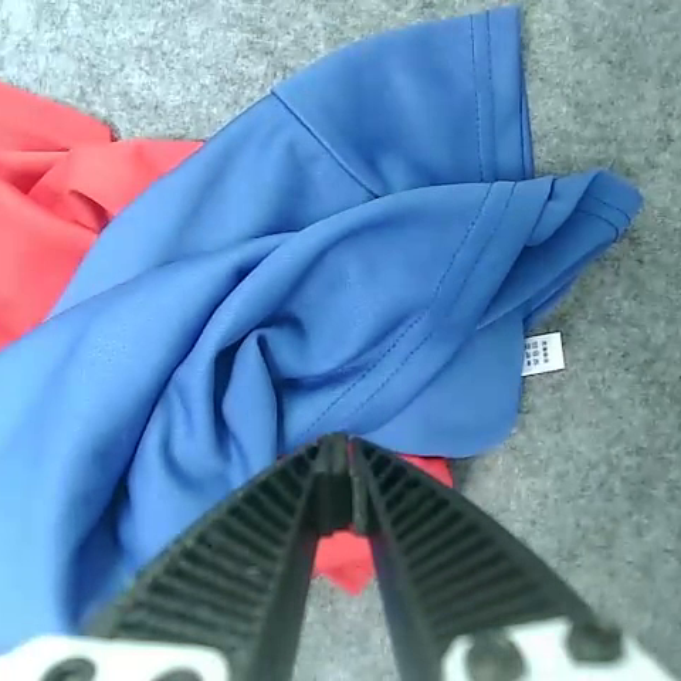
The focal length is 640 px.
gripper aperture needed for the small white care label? ~14mm
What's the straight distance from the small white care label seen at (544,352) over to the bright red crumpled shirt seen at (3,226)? ~195mm
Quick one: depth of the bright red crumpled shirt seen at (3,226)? ~222mm
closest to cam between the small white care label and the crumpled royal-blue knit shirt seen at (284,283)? the crumpled royal-blue knit shirt
